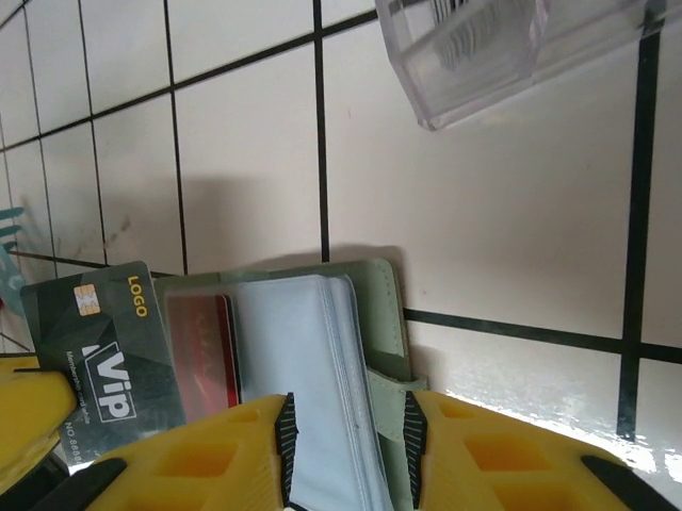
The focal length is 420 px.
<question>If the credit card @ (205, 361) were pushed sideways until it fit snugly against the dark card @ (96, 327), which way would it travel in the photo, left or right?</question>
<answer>Left</answer>
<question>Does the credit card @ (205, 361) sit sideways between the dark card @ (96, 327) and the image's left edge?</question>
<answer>No</answer>
